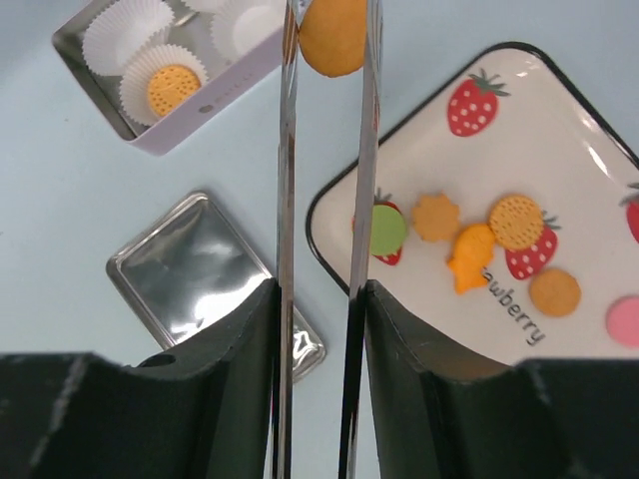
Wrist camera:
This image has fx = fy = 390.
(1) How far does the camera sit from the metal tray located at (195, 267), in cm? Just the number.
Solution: 35.9
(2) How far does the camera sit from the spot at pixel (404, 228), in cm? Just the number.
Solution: 34.4
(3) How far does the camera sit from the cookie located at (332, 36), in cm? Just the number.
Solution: 18.3
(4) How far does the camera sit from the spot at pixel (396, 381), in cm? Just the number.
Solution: 8.2
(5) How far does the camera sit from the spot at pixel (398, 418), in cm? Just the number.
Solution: 8.0
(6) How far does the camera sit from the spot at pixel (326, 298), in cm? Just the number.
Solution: 35.6
